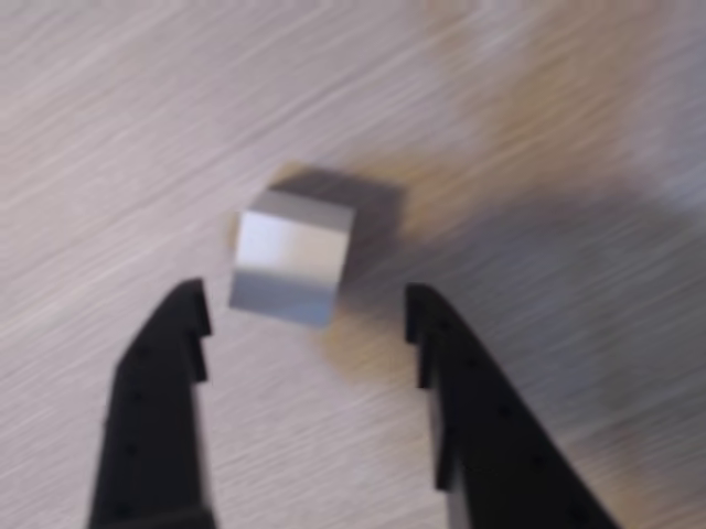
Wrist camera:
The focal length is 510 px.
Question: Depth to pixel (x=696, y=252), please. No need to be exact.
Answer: around 14 cm

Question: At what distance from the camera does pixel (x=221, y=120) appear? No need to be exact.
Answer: around 14 cm

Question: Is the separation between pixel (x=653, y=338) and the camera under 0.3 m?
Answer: yes

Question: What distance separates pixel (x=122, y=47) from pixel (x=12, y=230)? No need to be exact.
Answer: around 7 cm

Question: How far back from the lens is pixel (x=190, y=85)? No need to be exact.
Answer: around 14 cm

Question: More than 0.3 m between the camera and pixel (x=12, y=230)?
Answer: no

